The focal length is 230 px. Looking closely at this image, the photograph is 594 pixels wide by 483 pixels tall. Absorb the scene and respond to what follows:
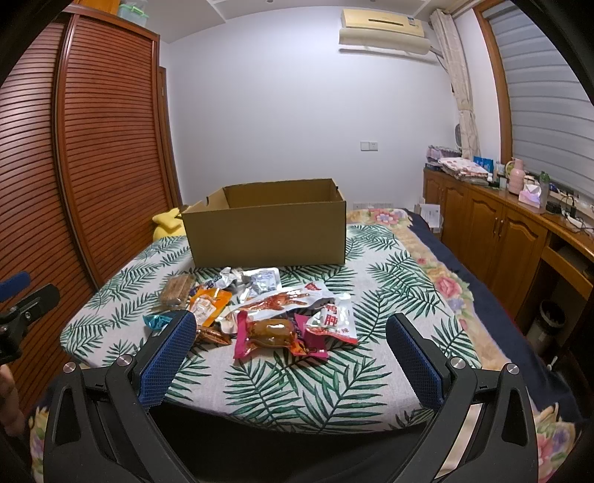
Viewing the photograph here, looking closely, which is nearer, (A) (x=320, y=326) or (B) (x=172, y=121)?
(A) (x=320, y=326)

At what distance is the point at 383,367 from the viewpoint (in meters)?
0.216

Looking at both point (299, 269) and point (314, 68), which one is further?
point (314, 68)

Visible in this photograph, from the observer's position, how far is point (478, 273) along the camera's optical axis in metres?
1.187

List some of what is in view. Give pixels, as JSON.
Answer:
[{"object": "tissue box", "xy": [530, 196]}, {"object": "pink flask", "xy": [516, 180]}]

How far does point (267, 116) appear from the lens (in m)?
1.863

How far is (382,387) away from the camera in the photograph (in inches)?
7.56

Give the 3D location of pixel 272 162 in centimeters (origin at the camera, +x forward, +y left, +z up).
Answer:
(206.1, 17.1, 78.8)

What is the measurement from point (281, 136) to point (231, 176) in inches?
24.53

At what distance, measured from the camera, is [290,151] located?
6.568 feet

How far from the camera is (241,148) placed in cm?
200.8

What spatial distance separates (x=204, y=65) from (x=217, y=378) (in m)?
2.514

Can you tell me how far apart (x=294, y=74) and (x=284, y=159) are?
2.792ft

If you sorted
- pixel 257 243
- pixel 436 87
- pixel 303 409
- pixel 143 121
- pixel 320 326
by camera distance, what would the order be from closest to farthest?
pixel 303 409 → pixel 320 326 → pixel 257 243 → pixel 143 121 → pixel 436 87

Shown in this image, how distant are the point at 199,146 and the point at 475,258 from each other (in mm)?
2594

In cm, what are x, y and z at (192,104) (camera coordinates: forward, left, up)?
(180.8, 98.1, 141.7)

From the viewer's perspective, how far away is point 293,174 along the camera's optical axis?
209.9 cm

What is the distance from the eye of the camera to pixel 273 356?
24.9 cm
